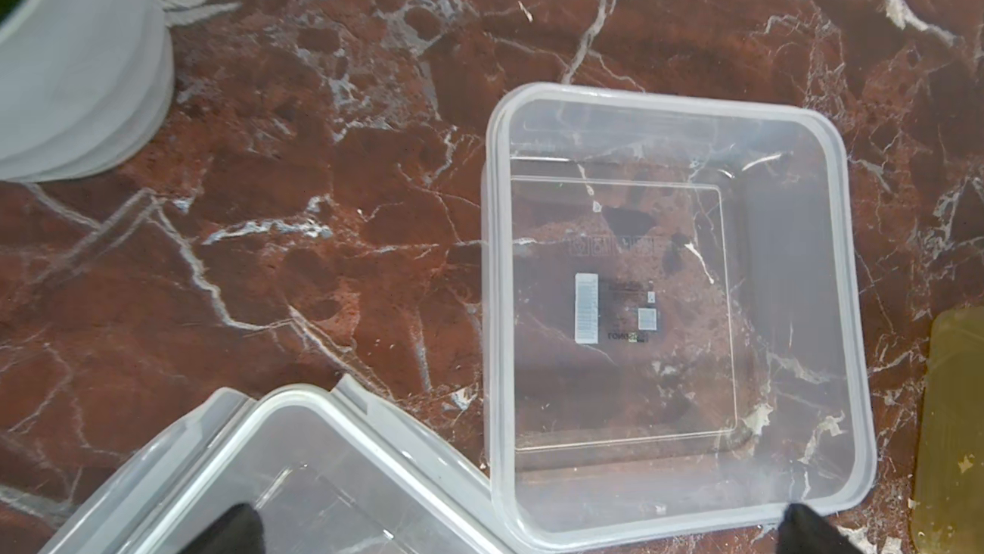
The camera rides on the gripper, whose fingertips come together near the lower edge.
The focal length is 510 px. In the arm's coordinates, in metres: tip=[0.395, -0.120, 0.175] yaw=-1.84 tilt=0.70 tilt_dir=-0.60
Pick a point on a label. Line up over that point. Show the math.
Label: pixel (615, 311)
Spot straight below the gripper: (435, 419)
Error right in the picture ~ 0.096 m
Error up in the picture ~ 0.050 m
Picture right, in the arm's axes = (cos(yaw), sin(yaw)) = (cos(-1.84), sin(-1.84)) = (-0.266, -0.964)
Picture up, in the arm's axes = (-sin(yaw), cos(yaw)) = (0.964, -0.266)
Move = error right * picture right + error up * picture up = 0.096 * (-0.266, -0.964) + 0.050 * (0.964, -0.266) = (0.023, -0.106) m
Target = tip + move = (0.395, -0.120) + (0.023, -0.106) = (0.418, -0.226) m
Length of the move = sqrt(0.023**2 + (-0.106)**2) = 0.108 m
Lined up before moving (within 0.02 m)? 0.108 >= 0.02, so no
